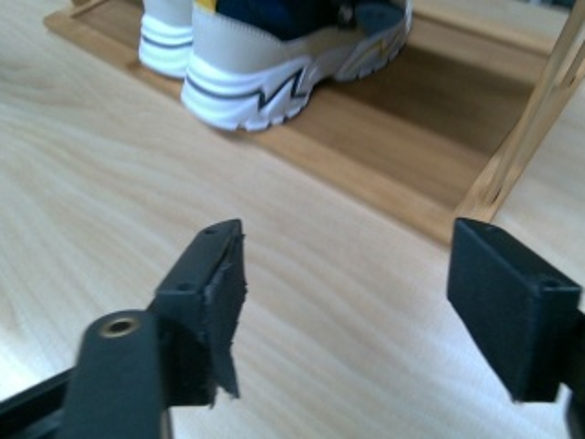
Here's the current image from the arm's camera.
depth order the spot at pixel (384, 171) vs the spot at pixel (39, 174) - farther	spot at pixel (39, 174)
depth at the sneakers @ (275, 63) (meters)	0.26
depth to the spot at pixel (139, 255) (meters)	0.25
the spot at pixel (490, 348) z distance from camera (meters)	0.08
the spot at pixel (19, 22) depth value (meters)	0.44
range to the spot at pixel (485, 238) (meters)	0.09
